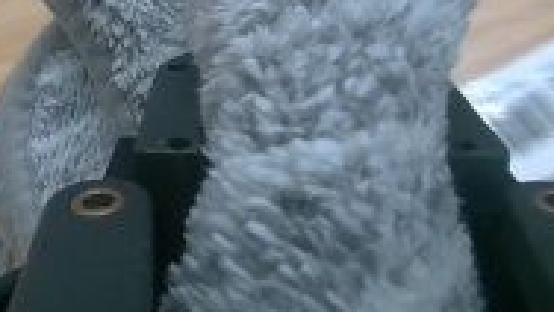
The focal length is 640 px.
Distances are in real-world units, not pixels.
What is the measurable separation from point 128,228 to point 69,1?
7.0 centimetres

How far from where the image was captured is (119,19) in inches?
4.78

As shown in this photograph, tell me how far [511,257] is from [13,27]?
184 mm

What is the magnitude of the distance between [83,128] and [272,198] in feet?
0.227

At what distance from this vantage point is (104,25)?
0.123 metres

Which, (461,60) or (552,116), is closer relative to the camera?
(552,116)

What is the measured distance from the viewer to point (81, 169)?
0.126 meters

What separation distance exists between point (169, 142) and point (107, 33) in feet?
0.155

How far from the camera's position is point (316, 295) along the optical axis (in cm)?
7.0

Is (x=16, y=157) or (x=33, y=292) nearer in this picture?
(x=33, y=292)

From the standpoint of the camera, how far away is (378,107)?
77mm

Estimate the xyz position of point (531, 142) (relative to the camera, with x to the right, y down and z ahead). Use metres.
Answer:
(0.074, -0.004, 0.188)

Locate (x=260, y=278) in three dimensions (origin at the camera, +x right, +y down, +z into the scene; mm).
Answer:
(-2, 13, 72)

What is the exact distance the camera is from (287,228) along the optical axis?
0.072 meters

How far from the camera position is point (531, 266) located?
2.72 inches

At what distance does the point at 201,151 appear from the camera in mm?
83

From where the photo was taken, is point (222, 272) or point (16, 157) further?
point (16, 157)
